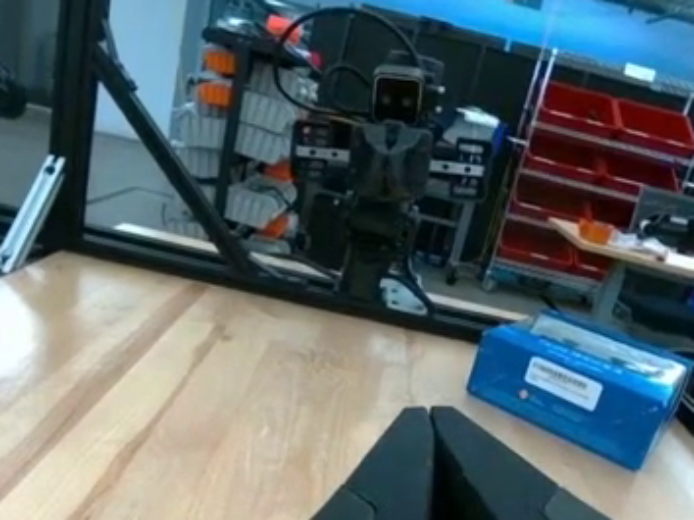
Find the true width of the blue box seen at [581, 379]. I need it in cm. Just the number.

16.8

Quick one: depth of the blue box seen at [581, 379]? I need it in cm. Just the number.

54.0

